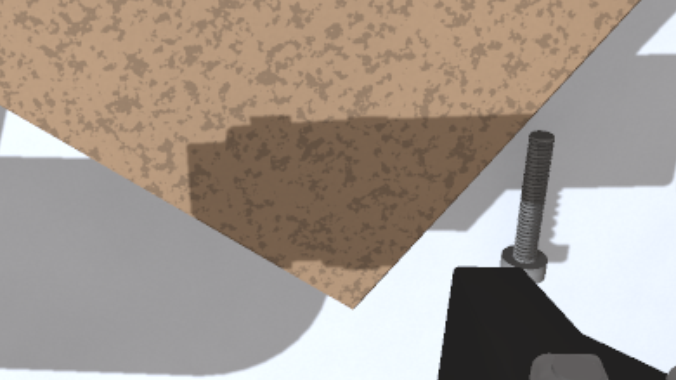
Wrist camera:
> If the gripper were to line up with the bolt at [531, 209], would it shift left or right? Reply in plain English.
Right, as far as I can tell.
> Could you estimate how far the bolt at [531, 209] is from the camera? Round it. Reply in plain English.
It's 17 cm away.
